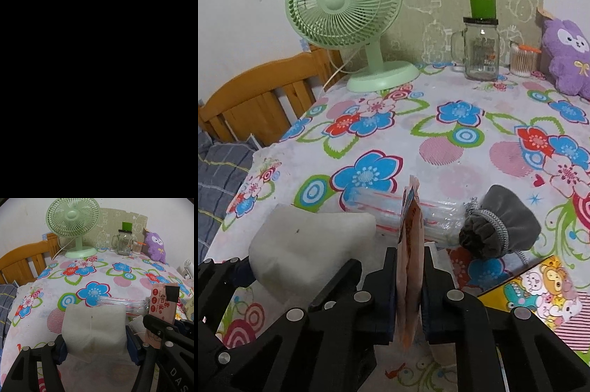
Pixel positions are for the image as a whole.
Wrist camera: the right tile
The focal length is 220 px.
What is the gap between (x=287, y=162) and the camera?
0.303 m

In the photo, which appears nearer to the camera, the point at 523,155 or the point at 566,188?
the point at 566,188

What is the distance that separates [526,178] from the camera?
0.201 m

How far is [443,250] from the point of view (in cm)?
16.9

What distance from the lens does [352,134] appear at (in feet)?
1.025

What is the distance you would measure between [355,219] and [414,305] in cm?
7.3

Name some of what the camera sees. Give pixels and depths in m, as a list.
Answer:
- grey drawstring pouch (500,227): 0.133 m
- cartoon-printed box (539,287): 0.109 m

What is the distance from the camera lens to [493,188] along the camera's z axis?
165mm

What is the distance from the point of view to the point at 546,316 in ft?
0.322

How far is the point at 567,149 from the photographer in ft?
0.711

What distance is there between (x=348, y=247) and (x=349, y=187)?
11.7cm

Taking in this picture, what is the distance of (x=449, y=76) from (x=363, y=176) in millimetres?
330

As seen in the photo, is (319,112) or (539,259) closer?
(539,259)

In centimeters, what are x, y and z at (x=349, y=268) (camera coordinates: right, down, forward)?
(-2.7, 4.4, 12.4)

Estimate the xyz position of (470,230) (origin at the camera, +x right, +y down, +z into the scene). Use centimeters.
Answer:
(5.6, 2.5, 14.9)

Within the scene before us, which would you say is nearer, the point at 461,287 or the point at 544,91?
the point at 461,287

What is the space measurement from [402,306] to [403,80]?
1.435ft

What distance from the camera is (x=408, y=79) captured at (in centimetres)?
41.6
